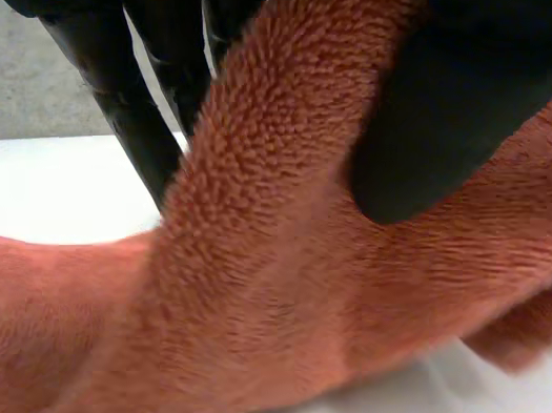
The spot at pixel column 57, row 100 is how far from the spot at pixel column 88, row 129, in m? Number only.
0.060

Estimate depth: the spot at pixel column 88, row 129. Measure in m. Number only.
0.661

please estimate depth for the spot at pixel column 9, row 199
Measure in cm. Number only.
33.5

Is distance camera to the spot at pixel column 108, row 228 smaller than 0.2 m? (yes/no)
no

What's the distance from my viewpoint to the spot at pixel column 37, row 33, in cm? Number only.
58.5

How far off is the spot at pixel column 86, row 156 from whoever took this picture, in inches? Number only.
19.9

